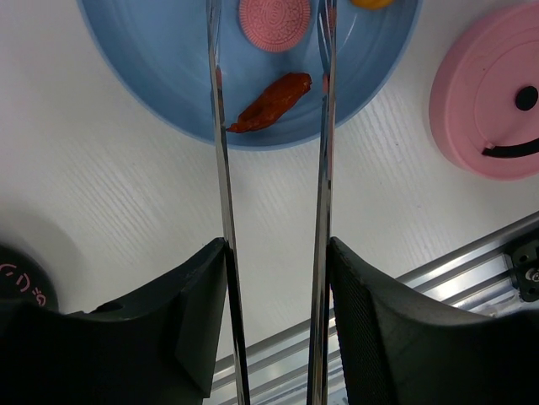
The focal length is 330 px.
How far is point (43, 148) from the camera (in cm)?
23.1
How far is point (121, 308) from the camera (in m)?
0.072
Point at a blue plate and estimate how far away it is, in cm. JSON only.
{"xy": [152, 41], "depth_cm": 20.6}
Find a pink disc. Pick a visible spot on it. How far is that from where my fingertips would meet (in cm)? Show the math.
Where the fingertips would meet: pixel (275, 245), depth ~ 14.9 cm
Pink disc: pixel (274, 24), depth ~ 20.5 cm
Forward = object depth - fingertip depth = 20.5 - 14.9 = 5.6 cm
Right of the fingertips ~ -0.1 cm
Down from the fingertips ~ -13.1 cm
Straight-line distance = sqrt(forward**2 + right**2 + down**2) = sqrt(5.6**2 + (-0.1)**2 + (-13.1)**2) = 14.2 cm
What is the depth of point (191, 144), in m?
0.239
